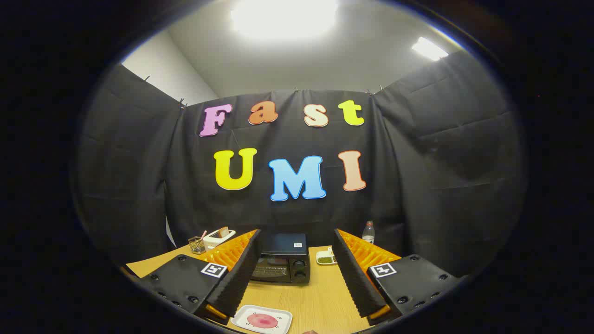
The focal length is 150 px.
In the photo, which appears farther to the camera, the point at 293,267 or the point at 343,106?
the point at 343,106

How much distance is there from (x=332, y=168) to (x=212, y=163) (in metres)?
0.862

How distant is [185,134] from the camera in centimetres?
105.2

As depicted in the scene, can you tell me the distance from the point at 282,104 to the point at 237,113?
386mm

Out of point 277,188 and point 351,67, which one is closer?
point 277,188

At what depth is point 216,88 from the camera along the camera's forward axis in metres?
2.508

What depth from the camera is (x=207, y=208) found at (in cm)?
90.3

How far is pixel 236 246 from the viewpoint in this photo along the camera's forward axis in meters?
0.102

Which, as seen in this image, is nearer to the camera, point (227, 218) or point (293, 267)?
point (293, 267)

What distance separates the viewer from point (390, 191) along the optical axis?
3.000 feet

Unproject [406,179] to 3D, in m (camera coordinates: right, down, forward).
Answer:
(0.711, 0.048, 0.851)

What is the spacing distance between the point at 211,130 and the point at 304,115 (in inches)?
30.99

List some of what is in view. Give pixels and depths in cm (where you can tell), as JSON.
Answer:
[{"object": "black toaster oven", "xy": [282, 261], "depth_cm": 40.4}, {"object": "small wire basket", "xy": [197, 245]}, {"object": "white rectangular plate", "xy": [242, 319]}, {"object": "clear bottle", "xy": [368, 233]}, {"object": "wooden table", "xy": [319, 302]}]

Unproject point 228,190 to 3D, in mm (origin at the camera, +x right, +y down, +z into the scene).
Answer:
(-489, 134, 944)

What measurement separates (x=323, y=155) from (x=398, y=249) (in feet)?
3.148

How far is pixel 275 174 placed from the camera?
978mm

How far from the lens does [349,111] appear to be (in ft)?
3.675

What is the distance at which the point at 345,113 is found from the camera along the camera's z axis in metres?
1.113
